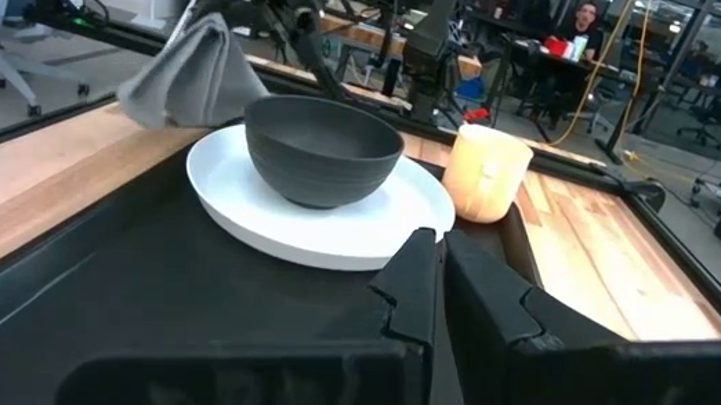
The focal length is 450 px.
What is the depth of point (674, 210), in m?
3.74
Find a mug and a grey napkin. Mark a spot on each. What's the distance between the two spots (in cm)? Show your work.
Mug: pixel (492, 156), depth: about 47.3 cm
Grey napkin: pixel (196, 85), depth: about 47.7 cm
Difference in the image plane: about 32.1 cm
Depth difference = 47.7 - 47.3 = 0.4 cm
Total distance = sqrt(difference in the image plane^2 + depth difference^2) = sqrt(32.1^2 + 0.4^2) = 32.1 cm
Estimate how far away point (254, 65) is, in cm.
77.4
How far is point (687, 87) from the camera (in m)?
4.55
